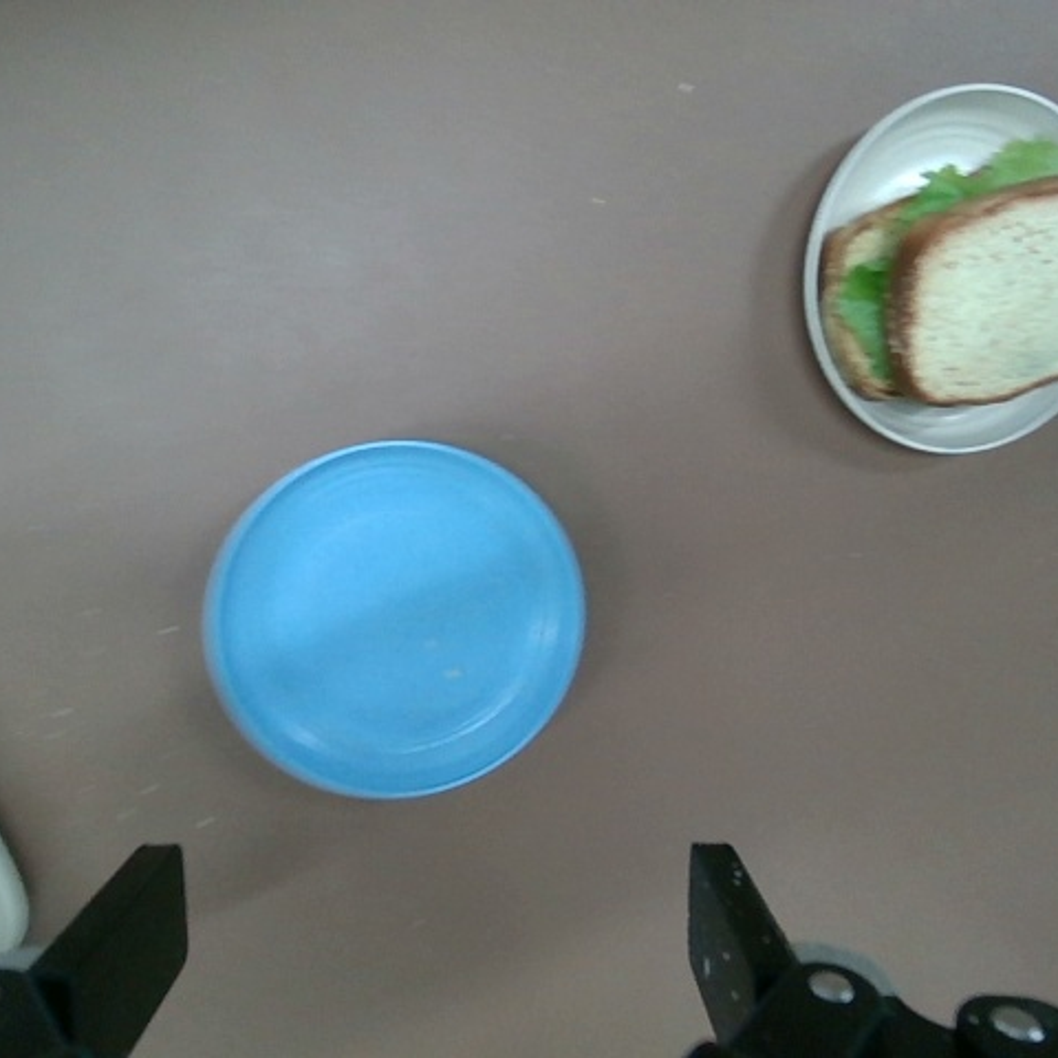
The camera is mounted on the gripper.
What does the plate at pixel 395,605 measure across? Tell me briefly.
7.9 inches wide.
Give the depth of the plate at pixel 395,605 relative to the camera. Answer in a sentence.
The depth is 18.7 inches.
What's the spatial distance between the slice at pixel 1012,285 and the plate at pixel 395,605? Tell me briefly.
Roughly 14.4 inches in a straight line.
